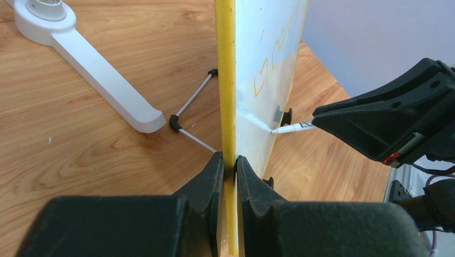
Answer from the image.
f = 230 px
Operator: After spinning the image half a turn, is the white marker at pixel column 302, row 126 on the right-hand side? Return JSON.
Robot: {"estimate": "no"}
Operator: After a vertical cut through the gripper's center, which piece, left or right, should I keep to get rid of the white marker at pixel column 302, row 126? Return JSON.
Robot: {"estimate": "left"}
